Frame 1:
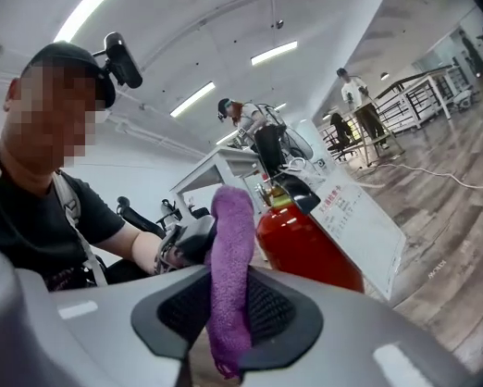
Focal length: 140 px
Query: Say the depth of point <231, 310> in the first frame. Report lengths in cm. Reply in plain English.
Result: Its depth is about 7.8cm.
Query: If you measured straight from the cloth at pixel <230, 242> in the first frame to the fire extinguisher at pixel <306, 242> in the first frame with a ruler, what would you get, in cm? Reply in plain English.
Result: Looks like 8.8cm.
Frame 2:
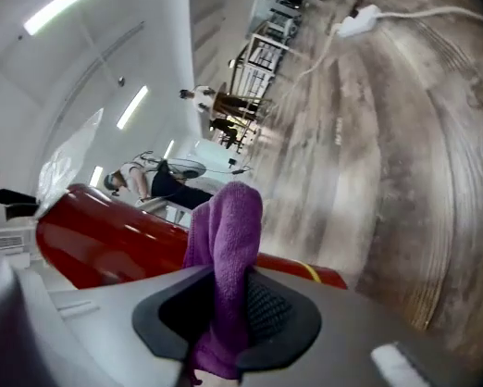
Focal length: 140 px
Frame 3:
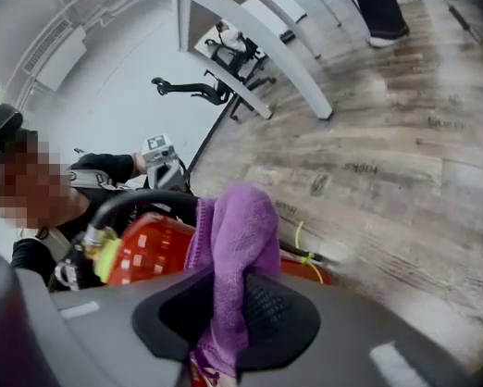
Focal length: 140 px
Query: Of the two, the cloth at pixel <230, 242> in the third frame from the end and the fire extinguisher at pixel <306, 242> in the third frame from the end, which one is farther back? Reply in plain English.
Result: The fire extinguisher lies farther out.
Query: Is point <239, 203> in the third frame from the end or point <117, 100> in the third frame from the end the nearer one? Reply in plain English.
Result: I'd say point <239, 203> in the third frame from the end.
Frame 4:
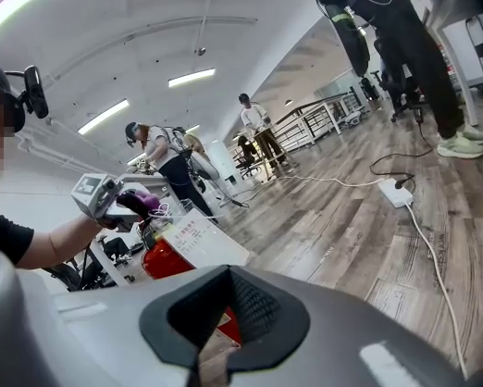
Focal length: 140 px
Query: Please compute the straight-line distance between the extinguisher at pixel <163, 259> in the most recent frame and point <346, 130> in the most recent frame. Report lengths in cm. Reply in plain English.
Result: Around 362.8cm, point to point.
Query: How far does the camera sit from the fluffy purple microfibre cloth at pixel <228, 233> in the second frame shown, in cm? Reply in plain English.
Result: It's 9.7cm away.
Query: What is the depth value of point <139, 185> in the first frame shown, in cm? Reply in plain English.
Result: About 258.3cm.
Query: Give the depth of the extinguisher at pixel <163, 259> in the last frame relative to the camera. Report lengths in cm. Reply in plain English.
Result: 17.9cm from the camera.
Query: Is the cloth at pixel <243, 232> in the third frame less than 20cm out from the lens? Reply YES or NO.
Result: YES.
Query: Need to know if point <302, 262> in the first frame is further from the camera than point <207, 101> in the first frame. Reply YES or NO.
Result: NO.
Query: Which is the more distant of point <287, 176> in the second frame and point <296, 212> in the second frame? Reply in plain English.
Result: Looks like point <287, 176> in the second frame.
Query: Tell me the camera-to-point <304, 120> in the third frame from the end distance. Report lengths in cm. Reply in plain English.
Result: Roughly 51.1cm from the viewpoint.
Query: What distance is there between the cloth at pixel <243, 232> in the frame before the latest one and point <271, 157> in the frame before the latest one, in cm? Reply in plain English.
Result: My estimate is 68.6cm.
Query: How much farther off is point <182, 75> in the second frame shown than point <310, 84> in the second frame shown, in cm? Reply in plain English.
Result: The gap is 280.6cm.
